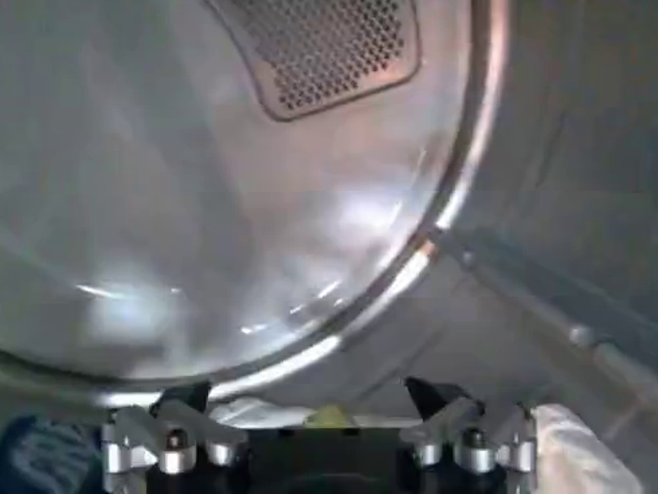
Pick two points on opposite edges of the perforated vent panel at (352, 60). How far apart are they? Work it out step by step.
Physical size ≈ 16.9 cm
Endpoints: (245, 60), (419, 60)
Size in the image = 419 − 245 = 174 px
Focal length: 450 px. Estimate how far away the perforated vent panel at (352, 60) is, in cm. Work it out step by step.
Distance from the camera = focal length × physical size / size in the image = 450 × 16.9 / 174 = 43.7 cm
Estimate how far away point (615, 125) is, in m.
0.329
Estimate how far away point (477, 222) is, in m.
0.447
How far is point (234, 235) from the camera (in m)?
0.484
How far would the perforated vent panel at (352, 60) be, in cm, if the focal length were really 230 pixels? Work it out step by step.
Distance from the camera = focal length × physical size / size in the image = 230 × 16.9 / 174 = 22.3 cm
